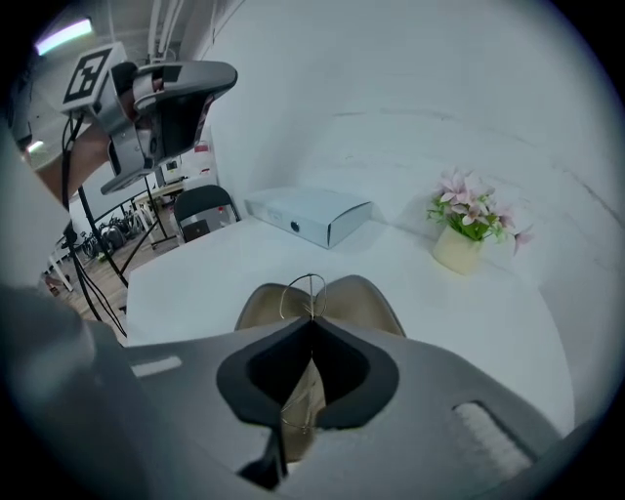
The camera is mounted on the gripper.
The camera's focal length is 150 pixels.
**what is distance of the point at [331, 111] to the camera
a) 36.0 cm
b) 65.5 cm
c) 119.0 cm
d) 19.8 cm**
a

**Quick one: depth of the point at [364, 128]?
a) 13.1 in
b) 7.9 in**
a

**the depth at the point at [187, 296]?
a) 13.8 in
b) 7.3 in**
b

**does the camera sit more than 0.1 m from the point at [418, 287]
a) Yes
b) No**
a

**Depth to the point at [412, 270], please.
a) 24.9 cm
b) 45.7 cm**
a

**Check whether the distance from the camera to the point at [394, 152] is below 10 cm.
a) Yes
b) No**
b

